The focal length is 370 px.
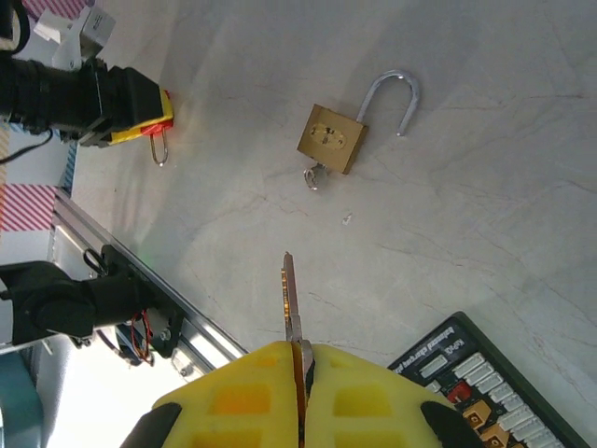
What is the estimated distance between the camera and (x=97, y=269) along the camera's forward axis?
524mm

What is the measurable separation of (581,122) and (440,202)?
8.5 cm

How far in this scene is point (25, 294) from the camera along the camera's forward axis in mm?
357

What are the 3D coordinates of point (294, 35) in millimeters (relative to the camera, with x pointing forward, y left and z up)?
(314, 0, 164)

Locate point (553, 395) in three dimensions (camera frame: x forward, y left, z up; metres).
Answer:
(0.208, -0.149, -0.098)

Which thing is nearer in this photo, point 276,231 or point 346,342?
point 346,342

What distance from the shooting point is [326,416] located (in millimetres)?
61

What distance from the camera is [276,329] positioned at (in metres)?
0.34

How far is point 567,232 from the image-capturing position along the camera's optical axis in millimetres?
202

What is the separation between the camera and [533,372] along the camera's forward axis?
21.4 cm

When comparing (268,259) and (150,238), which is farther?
(150,238)

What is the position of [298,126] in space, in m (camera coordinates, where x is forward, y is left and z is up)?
(0.314, -0.004, 0.085)

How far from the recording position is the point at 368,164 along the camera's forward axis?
10.84 inches

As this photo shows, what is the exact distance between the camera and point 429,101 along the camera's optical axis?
0.807 feet

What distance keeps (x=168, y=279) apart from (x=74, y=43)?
266 millimetres

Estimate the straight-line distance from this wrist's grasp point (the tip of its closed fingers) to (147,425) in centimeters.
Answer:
4.3

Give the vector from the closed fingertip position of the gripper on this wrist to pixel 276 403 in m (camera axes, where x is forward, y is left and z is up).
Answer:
(-0.028, 0.005, 0.003)

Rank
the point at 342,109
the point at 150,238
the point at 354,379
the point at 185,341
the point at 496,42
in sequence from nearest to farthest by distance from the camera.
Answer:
the point at 354,379
the point at 496,42
the point at 342,109
the point at 185,341
the point at 150,238

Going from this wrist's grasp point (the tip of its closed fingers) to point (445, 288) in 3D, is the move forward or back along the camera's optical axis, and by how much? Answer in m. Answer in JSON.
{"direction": "forward", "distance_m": 0.151}

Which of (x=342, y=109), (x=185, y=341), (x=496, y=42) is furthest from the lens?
(x=185, y=341)

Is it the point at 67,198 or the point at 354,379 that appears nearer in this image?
the point at 354,379

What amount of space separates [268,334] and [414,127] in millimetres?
222

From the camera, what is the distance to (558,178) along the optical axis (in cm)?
20.4

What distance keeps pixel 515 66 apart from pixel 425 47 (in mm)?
59

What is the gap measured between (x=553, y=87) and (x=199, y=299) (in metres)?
0.36

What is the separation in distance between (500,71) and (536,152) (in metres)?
0.05

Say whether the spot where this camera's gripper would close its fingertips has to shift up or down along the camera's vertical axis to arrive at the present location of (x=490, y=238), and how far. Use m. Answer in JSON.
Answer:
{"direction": "up", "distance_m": 0.027}
